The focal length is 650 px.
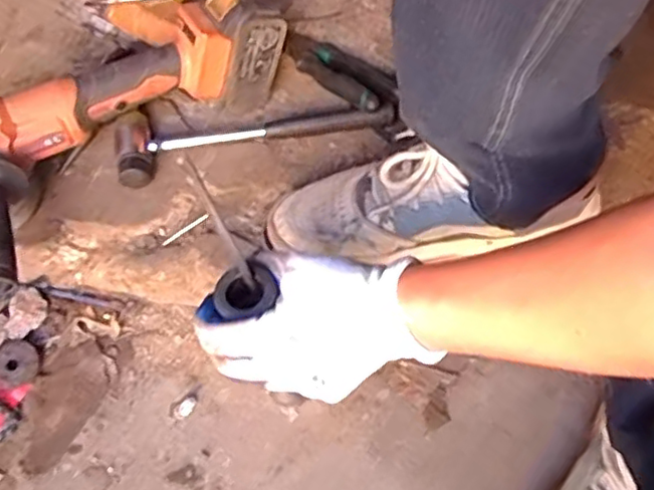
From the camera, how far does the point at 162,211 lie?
2.039 ft

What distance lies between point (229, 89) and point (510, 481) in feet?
1.467

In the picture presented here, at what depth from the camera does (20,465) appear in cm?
58.1

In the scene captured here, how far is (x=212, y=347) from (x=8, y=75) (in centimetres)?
50.5

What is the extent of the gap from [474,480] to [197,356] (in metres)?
0.273

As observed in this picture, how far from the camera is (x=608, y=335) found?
0.289 meters

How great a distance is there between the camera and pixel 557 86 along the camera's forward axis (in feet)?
1.124

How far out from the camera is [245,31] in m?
0.608

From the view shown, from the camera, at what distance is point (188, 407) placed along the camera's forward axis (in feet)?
1.931

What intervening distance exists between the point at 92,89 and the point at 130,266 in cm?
16.6

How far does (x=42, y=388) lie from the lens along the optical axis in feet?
2.013

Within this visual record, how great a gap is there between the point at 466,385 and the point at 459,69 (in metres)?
0.336

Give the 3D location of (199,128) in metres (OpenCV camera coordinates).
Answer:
(-0.132, -0.121, 0.676)

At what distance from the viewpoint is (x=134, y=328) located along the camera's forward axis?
2.085 feet

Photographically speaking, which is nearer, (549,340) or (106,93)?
(549,340)

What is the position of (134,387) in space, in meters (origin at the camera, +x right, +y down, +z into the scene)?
(-0.179, 0.132, 0.607)

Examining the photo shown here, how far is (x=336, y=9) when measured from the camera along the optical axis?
0.769 metres

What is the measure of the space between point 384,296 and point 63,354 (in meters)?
0.378

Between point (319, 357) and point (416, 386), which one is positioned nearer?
point (319, 357)

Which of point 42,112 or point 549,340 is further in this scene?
point 42,112

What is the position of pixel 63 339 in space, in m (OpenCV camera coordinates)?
(-0.254, 0.092, 0.632)

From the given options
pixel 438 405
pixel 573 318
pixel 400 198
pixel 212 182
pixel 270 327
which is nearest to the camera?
pixel 573 318

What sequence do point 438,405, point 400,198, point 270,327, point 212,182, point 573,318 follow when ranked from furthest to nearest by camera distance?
point 212,182, point 438,405, point 400,198, point 270,327, point 573,318
